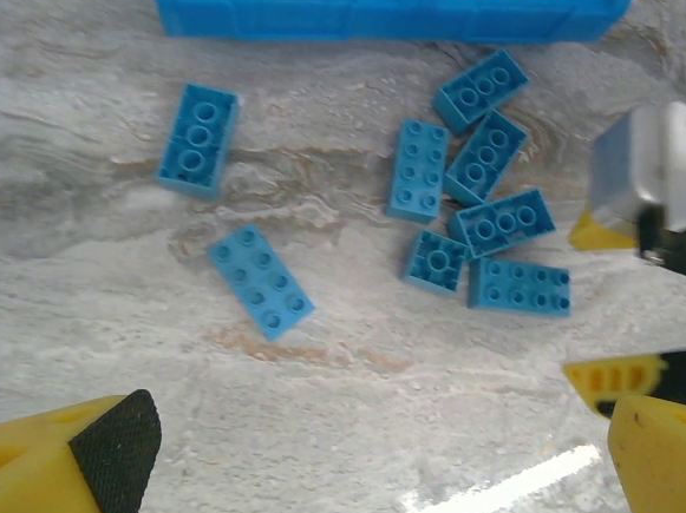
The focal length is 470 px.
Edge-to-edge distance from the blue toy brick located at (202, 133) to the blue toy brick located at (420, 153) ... 10.0 cm
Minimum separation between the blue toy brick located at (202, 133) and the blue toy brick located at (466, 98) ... 13.0 cm
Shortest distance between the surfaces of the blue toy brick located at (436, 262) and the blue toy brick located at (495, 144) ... 2.8 cm
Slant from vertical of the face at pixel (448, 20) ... 7°
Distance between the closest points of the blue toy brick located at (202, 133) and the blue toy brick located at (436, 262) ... 11.8 cm
